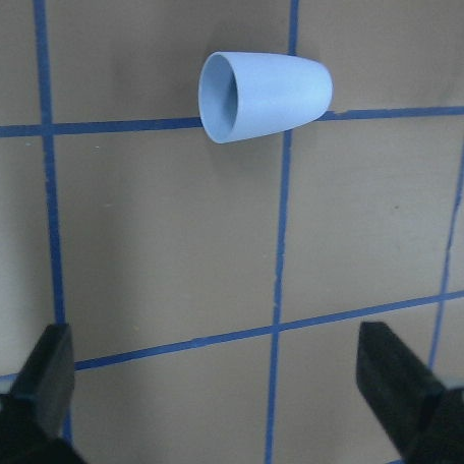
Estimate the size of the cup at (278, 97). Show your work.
True size ≈ 12.0 cm
Endpoints: (198, 97), (331, 97)
Size in the image = 331 - 198 = 133 px
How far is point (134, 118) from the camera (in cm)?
43.9
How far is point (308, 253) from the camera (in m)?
0.536
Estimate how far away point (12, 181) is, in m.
0.419
